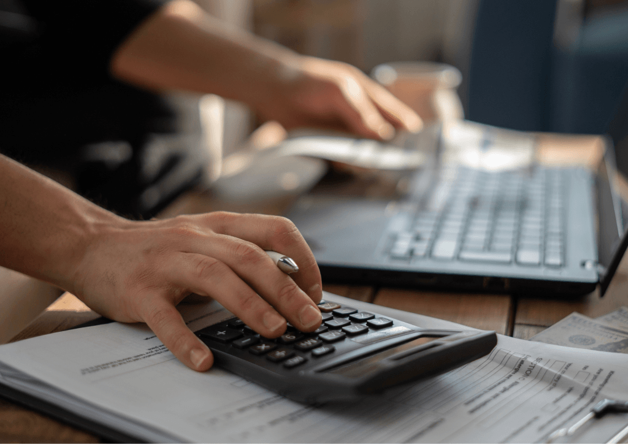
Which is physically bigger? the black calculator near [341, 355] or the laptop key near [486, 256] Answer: The black calculator
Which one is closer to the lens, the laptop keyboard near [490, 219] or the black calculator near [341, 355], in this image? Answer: The black calculator
